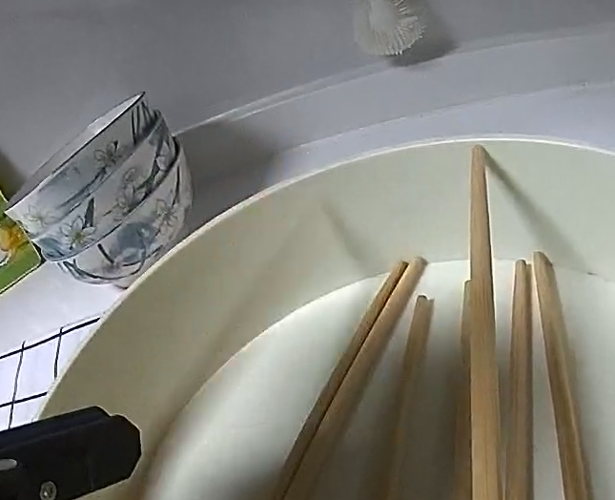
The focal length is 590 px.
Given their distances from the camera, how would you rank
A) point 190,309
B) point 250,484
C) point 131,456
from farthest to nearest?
point 190,309 → point 250,484 → point 131,456

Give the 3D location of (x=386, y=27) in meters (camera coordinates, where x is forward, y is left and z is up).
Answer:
(0.368, -0.042, 0.148)

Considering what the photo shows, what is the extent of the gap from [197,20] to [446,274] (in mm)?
278

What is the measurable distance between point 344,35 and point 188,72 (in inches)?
4.65

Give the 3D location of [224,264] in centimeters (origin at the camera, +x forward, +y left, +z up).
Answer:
(25.1, 3.6, -0.5)

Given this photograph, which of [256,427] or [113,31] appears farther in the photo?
[113,31]

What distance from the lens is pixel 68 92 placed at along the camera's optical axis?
447mm

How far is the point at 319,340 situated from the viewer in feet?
0.820

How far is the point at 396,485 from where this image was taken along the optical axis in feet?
0.598

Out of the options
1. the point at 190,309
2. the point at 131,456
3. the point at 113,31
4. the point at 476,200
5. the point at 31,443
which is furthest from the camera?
the point at 113,31

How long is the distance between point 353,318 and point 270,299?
3.9 cm

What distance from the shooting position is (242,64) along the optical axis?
42.0 centimetres

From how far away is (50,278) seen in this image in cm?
49.5

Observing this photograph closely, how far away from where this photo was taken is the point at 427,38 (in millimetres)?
384

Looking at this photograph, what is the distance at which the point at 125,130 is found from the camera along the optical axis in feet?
1.120

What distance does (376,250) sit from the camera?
255 millimetres

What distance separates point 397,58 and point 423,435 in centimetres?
28.7

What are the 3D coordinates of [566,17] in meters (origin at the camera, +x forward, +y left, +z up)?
(0.356, -0.160, 0.169)

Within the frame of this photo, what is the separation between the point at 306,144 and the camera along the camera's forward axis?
1.462ft

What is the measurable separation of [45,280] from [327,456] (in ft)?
1.273

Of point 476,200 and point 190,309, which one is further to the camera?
point 190,309

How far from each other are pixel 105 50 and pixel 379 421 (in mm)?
364

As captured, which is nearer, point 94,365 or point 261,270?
point 94,365
